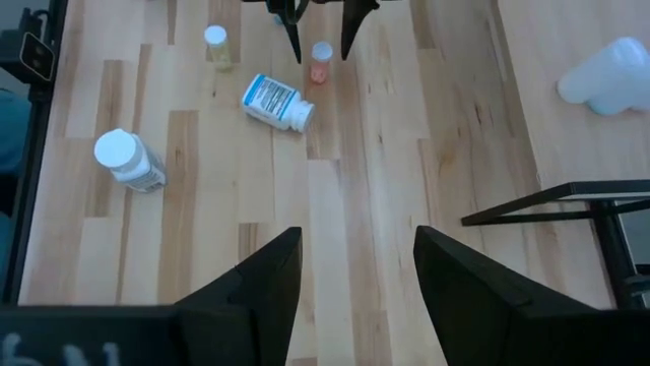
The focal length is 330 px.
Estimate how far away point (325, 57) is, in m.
0.409
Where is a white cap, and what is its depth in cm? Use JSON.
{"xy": [321, 50], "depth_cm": 41.2}
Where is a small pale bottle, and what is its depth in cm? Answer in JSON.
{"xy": [215, 35], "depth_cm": 39.8}
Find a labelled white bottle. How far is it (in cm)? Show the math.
Pixel: (134, 164)
Endpoints: (103, 134), (158, 188)
Size in the image = sqrt((158 - 103)^2 + (188 - 134)^2) = 77 px
True size ≈ 8.5 cm
Distance = focal length * true size / size in the image = 330 * 8.5 / 77 = 36.4 cm
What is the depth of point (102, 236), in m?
0.378
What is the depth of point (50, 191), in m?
0.384
